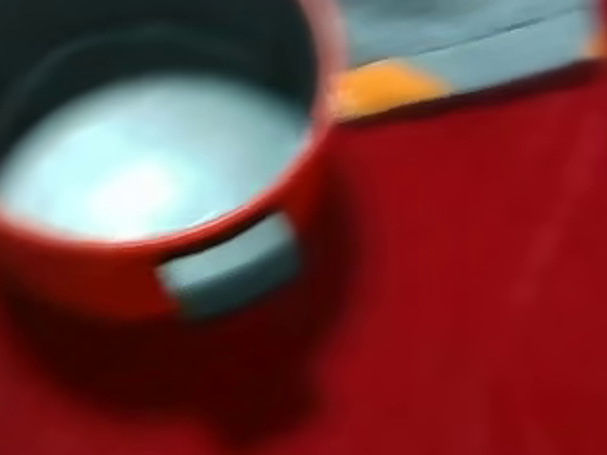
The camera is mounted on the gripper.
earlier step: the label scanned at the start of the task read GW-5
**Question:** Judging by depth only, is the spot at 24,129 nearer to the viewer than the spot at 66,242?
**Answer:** Nope

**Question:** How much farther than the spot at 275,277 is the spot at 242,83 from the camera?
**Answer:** 3.8 in

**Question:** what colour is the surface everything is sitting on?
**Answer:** the surface is red.

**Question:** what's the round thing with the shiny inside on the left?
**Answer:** it looks like a cooking pot.

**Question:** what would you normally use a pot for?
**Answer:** cooking food

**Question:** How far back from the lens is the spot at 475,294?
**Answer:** 17.9 in

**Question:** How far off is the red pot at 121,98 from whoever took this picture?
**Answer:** 19.0 in

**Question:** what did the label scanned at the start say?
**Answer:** GW-5

